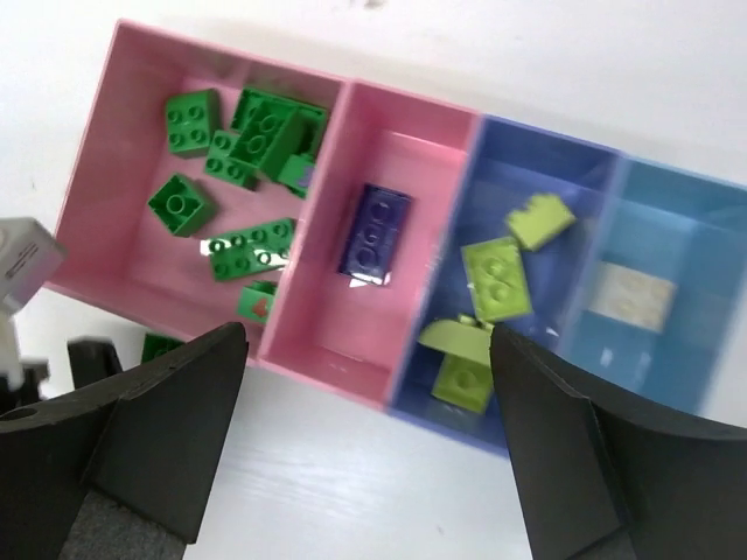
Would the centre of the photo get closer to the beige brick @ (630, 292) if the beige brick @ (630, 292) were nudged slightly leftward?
Yes

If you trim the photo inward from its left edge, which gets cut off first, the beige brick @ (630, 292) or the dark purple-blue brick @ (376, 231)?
The dark purple-blue brick

